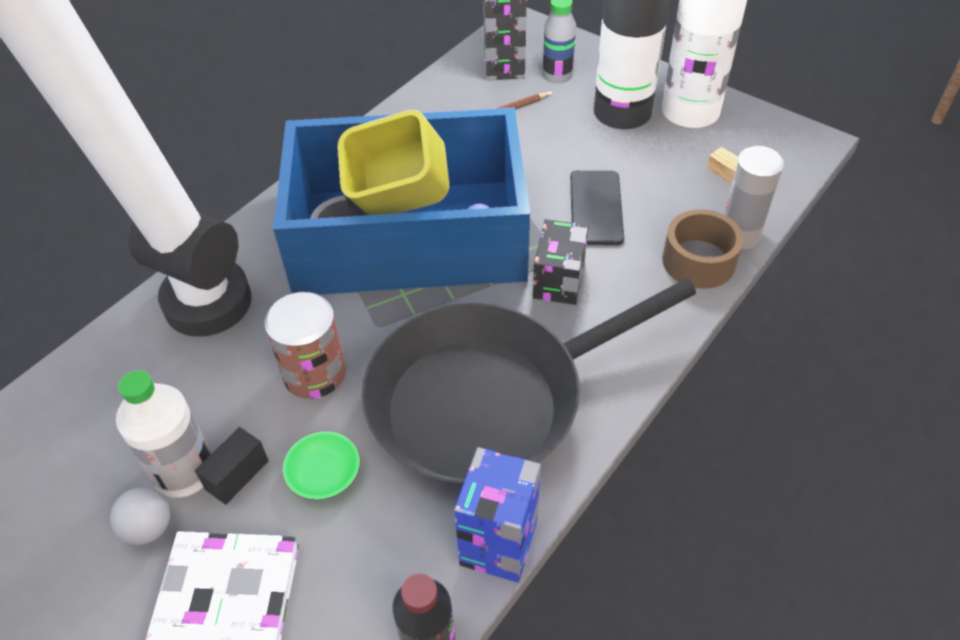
Let me check the distance from the bowl @ x=321, y=465 to the box @ x=559, y=261. Round it. Use a full sentence.
The distance of the bowl @ x=321, y=465 from the box @ x=559, y=261 is about 14 inches.
Find the difference in distance from the camera, the spot at x=216, y=171 versus the bin @ x=393, y=161. Round it. Use a full sentence.
The distance from the camera to the spot at x=216, y=171 minus the distance to the bin @ x=393, y=161 comes out to 44 inches.
What's the length of the vector from the bin @ x=393, y=161 to the spot at x=682, y=437? Round it. Use a full sentence.
The distance from the bin @ x=393, y=161 to the spot at x=682, y=437 is 35 inches.
Where along the depth axis is the spot at x=27, y=198, counting from the camera? Round it. Use a full sentence.
The spot at x=27, y=198 has a depth from the camera of 86 inches.
Need the farther of the spot at x=322, y=196 and the spot at x=500, y=378 from the camera. Use a full sentence.
When the spot at x=322, y=196 and the spot at x=500, y=378 are compared by camera distance, the farther is the spot at x=322, y=196.
What's the depth of the bowl @ x=321, y=465 in this frame? Round it. Use a full sentence.
Along the camera's viewing axis, the bowl @ x=321, y=465 is 38 inches out.
What's the distance to the box @ x=559, y=261 from the camera position? Round it. Use a full sentence.
The distance from the camera to the box @ x=559, y=261 comes out to 42 inches.
